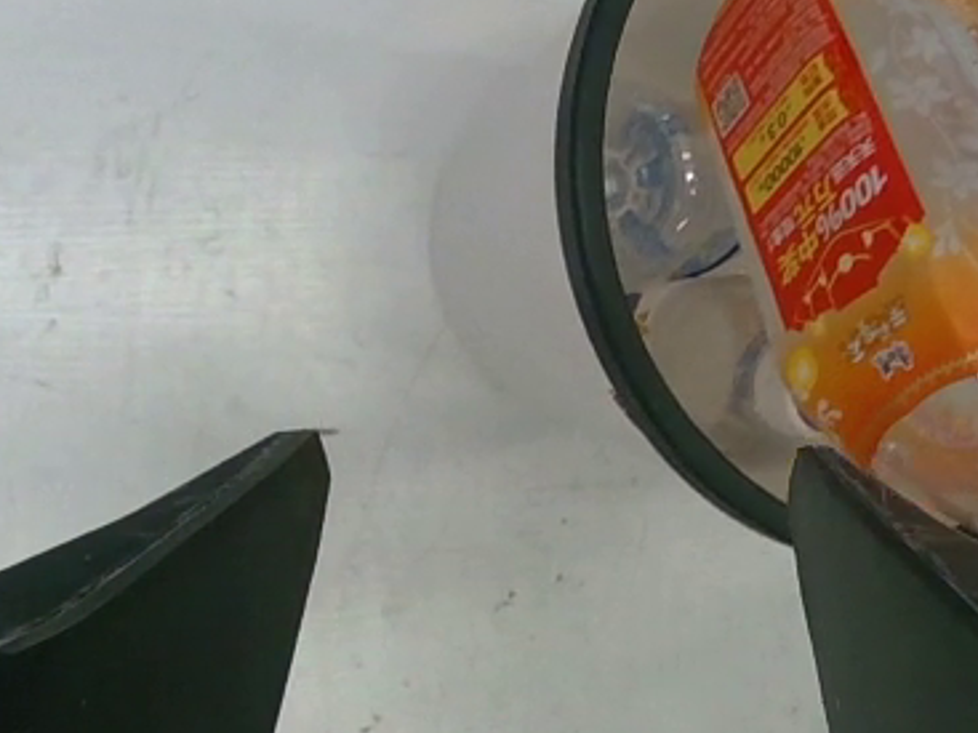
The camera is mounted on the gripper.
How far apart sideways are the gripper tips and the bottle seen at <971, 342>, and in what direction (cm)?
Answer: 8.4 cm right
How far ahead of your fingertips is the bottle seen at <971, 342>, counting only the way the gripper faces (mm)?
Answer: 58 mm
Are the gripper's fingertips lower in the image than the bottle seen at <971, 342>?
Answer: yes
